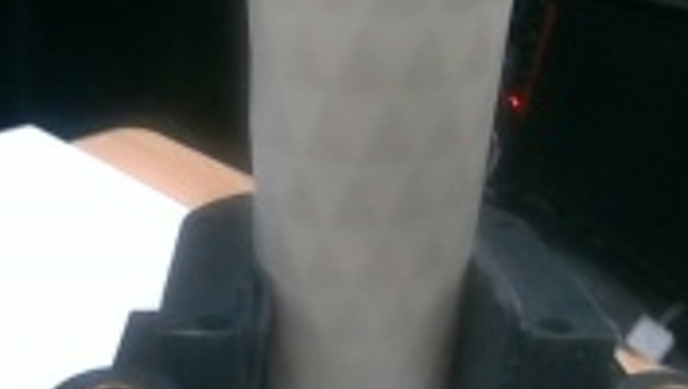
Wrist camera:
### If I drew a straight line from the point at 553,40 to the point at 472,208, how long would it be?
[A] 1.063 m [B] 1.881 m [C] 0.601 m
B

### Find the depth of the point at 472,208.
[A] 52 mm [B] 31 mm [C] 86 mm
C

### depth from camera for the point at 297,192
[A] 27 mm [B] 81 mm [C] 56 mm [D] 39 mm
B

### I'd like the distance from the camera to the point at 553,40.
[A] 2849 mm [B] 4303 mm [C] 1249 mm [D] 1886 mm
D

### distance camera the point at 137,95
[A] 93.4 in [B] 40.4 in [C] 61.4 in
C

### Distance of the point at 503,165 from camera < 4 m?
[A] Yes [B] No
A

